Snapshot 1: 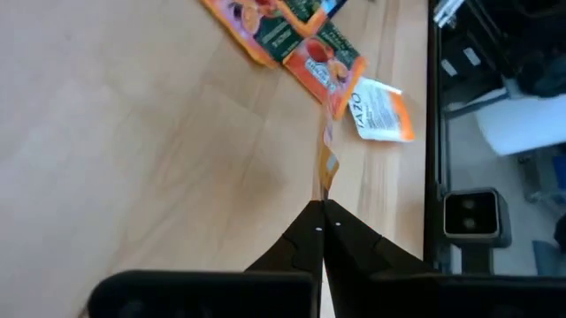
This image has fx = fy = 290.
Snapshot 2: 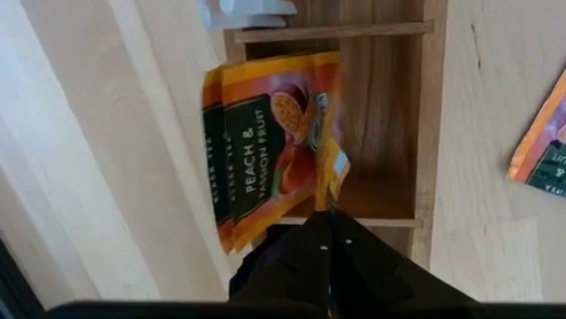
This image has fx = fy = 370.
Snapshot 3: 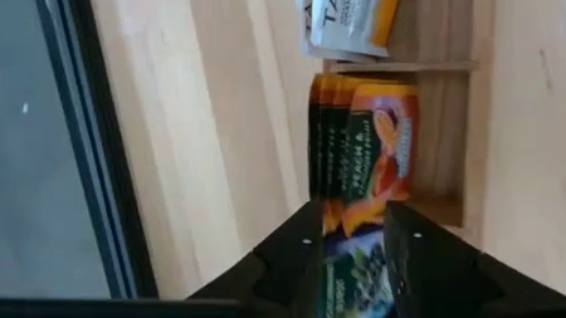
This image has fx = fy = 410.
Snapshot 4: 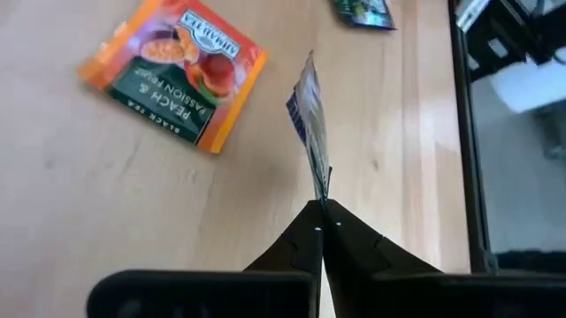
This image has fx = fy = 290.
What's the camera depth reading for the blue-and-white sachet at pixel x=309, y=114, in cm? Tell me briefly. It's roughly 11.7cm from the lens.
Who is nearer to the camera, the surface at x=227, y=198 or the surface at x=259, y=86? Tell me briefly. It looks like the surface at x=227, y=198 is nearer.
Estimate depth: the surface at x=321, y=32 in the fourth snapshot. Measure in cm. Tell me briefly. Around 20.8cm.
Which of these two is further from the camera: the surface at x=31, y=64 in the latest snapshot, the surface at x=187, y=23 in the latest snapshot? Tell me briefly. The surface at x=187, y=23 in the latest snapshot is the more distant one.
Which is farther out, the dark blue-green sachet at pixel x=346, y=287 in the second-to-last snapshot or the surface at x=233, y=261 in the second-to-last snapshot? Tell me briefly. Looks like the surface at x=233, y=261 in the second-to-last snapshot.
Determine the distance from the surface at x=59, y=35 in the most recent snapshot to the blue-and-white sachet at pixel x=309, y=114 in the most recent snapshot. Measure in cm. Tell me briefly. I get 10.8cm.
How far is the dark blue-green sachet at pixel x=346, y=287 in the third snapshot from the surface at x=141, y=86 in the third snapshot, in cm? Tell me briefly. It's about 22.7cm.
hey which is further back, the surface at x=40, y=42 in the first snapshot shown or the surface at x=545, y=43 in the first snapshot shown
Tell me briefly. The more distant is the surface at x=545, y=43 in the first snapshot shown.
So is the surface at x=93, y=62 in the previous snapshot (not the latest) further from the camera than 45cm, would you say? no
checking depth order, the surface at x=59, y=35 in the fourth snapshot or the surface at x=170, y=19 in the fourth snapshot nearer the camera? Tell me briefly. The surface at x=59, y=35 in the fourth snapshot, by the look of it.
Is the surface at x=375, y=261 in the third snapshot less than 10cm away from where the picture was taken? no
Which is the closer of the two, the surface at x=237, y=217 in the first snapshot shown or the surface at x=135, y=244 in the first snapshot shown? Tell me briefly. I'd say the surface at x=135, y=244 in the first snapshot shown.
